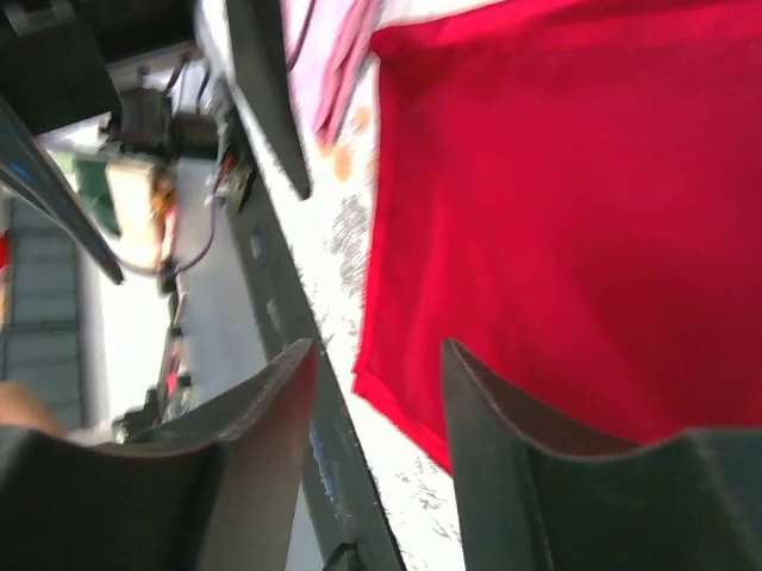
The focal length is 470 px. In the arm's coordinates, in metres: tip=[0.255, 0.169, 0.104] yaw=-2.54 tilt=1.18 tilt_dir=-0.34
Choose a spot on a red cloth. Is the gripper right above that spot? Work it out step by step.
Red cloth: at (567, 226)
Spot straight below the gripper: (550, 332)
Error right in the image ≈ 0.009 m
Error up in the image ≈ 0.045 m
Image right, in the arm's axes = (cos(yaw), sin(yaw)) = (cos(-2.54), sin(-2.54)) = (-0.824, -0.566)
Image up, in the arm's axes = (-sin(yaw), cos(yaw)) = (0.566, -0.824)
Move = error right × image right + error up × image up = 0.009 × (-0.824, -0.566) + 0.045 × (0.566, -0.824) = (0.018, -0.042) m
Target = tip + move = (0.255, 0.169) + (0.018, -0.042) = (0.273, 0.127) m
Length of the move = √(0.018² + (-0.042)²) = 0.046 m
Lined up (within 0.02 m)? 0.046 ≥ 0.02, so no
